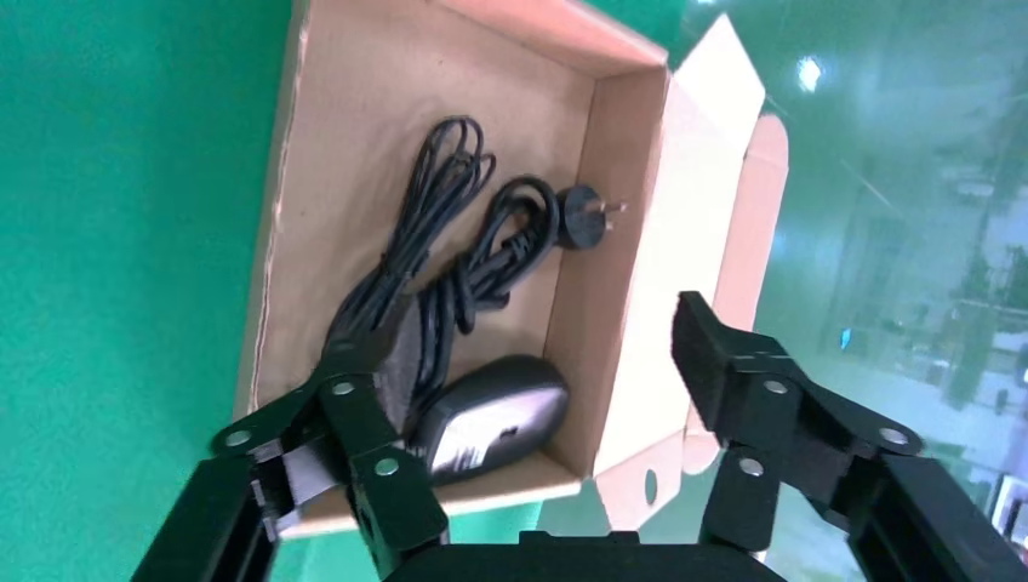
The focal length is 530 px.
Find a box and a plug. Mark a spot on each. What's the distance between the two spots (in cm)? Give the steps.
Box: at (611, 124), depth ≈ 30.4 cm
Plug: at (587, 223), depth ≈ 29.6 cm
Difference in the image plane ≈ 6.0 cm
Depth difference = 30.4 - 29.6 = 0.8 cm
Distance = sqrt(difference in the image plane^2 + depth difference^2) = sqrt(6.0^2 + 0.8^2) = 6.1 cm
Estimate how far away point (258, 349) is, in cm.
22.3
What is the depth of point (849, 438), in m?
0.098
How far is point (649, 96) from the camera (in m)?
0.289
